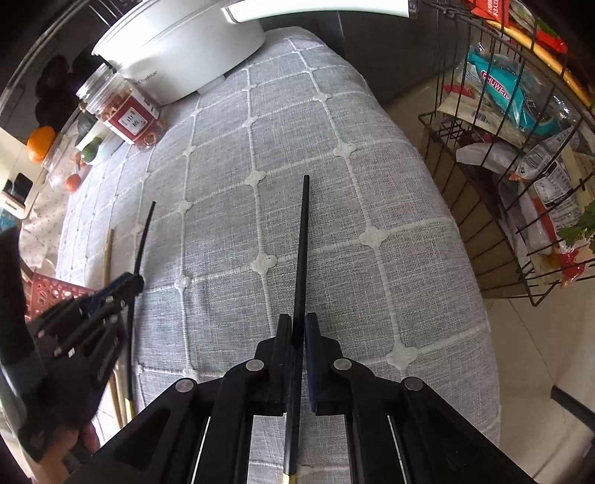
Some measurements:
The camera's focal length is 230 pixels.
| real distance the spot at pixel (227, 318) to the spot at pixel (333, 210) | 98 mm. |
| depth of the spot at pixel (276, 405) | 64 mm. |
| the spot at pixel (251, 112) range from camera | 187 mm. |
